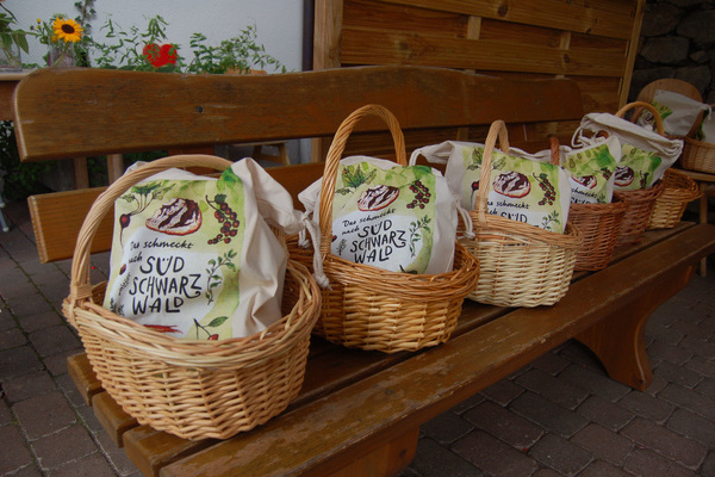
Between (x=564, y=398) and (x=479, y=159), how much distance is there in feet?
3.76

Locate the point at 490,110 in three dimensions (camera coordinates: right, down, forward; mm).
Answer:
(542, -522, 2256)

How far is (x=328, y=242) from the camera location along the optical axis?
3.46 ft

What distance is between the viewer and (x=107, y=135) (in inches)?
48.9

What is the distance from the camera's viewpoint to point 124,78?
126 centimetres

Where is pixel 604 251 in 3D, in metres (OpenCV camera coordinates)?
(0.75, 0.04, 1.69)

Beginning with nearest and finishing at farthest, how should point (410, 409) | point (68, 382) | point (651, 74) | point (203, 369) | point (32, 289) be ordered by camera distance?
point (203, 369), point (410, 409), point (68, 382), point (32, 289), point (651, 74)

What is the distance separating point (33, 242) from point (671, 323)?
12.0 ft

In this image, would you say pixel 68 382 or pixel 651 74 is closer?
pixel 68 382

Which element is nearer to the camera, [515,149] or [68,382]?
[515,149]

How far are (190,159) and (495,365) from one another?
717mm

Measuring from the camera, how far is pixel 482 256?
1298mm

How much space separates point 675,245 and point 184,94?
1.76 metres

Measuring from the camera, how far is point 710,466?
175 centimetres

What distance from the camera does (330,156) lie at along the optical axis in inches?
41.2

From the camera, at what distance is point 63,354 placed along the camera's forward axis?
7.38 feet

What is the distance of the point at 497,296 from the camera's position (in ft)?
4.49

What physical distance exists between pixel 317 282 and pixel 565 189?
0.74m

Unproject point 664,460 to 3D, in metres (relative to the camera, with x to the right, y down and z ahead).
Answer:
(0.98, 0.71, 1.77)

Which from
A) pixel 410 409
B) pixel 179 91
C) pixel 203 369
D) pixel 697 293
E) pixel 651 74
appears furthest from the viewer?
pixel 651 74

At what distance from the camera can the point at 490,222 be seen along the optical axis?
1268 mm

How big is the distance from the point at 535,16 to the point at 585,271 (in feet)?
7.05

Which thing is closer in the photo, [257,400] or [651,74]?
[257,400]
